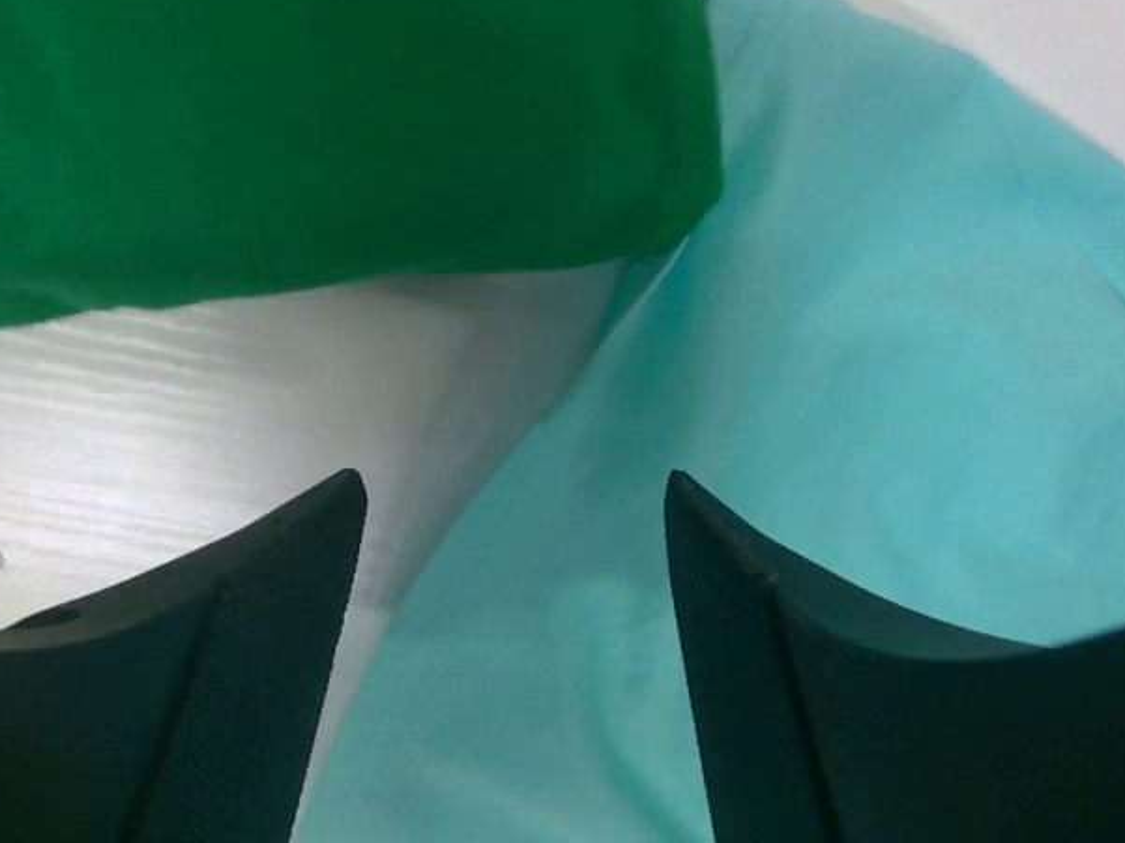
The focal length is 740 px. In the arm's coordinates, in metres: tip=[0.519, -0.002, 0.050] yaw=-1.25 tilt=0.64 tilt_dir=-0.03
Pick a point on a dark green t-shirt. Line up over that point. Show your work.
Dark green t-shirt: at (184, 122)
Where the gripper would land: (481, 429)
Error right in the image ≈ -0.053 m
Error up in the image ≈ 0.068 m
Image right, in the arm's axes = (cos(yaw), sin(yaw)) = (cos(-1.25), sin(-1.25)) = (0.315, -0.949)
Image up, in the arm's axes = (-sin(yaw), cos(yaw)) = (0.949, 0.315)
Move = error right × image right + error up × image up = -0.053 × (0.315, -0.949) + 0.068 × (0.949, 0.315) = (0.048, 0.072) m
New position = tip + move = (0.519, -0.002) + (0.048, 0.072) = (0.567, 0.070) m
Length of the move = √(0.048² + 0.072²) = 0.087 m
Lined up to begin with (within 0.02 m)? 0.087 ≥ 0.02, so no
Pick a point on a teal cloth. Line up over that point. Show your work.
Teal cloth: at (882, 354)
Where the gripper would land: (481, 429)
Error right in the image ≈ 0.112 m
Error up in the image ≈ 0.013 m
Image right, in the arm's axes = (cos(yaw), sin(yaw)) = (cos(-1.25), sin(-1.25)) = (0.315, -0.949)
Image up, in the arm's axes = (-sin(yaw), cos(yaw)) = (0.949, 0.315)
Move = error right × image right + error up × image up = 0.112 × (0.315, -0.949) + 0.013 × (0.949, 0.315) = (0.048, -0.102) m
New position = tip + move = (0.519, -0.002) + (0.048, -0.102) = (0.567, -0.104) m
Length of the move = √(0.048² + (-0.102)²) = 0.113 m
Lined up to begin with (within 0.02 m)? 0.113 ≥ 0.02, so no
